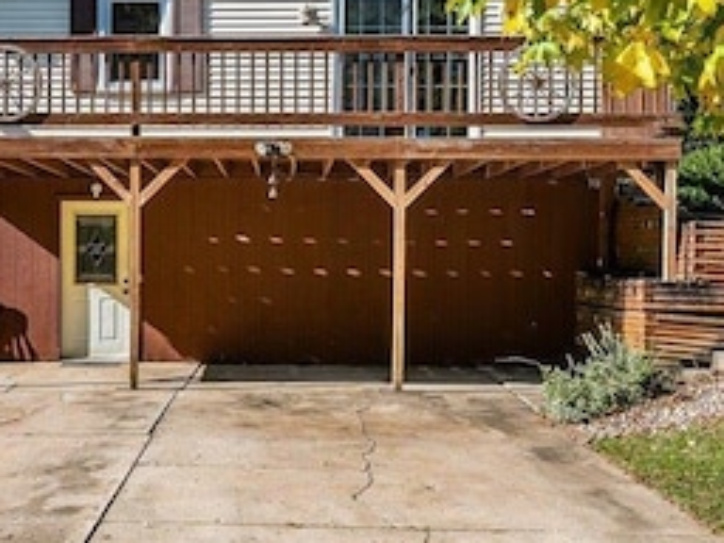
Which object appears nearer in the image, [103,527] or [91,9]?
[103,527]

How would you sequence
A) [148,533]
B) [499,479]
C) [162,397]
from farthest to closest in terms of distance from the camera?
[162,397]
[499,479]
[148,533]

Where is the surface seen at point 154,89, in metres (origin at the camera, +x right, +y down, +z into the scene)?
(-2.35, -2.06, 13.10)

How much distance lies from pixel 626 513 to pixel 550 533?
719 millimetres

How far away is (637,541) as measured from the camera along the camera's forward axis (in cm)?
608

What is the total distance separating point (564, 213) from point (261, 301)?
3838 mm

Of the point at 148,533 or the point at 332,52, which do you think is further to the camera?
the point at 332,52

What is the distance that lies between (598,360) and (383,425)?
2.15 meters

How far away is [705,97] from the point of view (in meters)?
4.09

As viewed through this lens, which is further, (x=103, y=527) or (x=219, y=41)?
(x=219, y=41)

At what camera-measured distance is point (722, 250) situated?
11.4 m

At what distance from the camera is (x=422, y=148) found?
37.5 ft

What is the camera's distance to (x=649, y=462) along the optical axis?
26.3 ft

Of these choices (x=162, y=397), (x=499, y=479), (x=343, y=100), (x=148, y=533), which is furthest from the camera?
(x=343, y=100)

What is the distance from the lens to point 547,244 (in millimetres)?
14199

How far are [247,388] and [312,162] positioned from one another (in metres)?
2.42

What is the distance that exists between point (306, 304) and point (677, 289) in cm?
479

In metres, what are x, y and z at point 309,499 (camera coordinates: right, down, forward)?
(-0.31, 1.36, 6.93)

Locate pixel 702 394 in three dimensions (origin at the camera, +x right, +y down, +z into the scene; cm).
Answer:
(289, 104, 987)

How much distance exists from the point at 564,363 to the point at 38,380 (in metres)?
6.01

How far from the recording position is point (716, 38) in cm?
384

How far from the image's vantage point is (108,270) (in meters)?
14.1

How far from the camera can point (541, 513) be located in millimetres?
6673
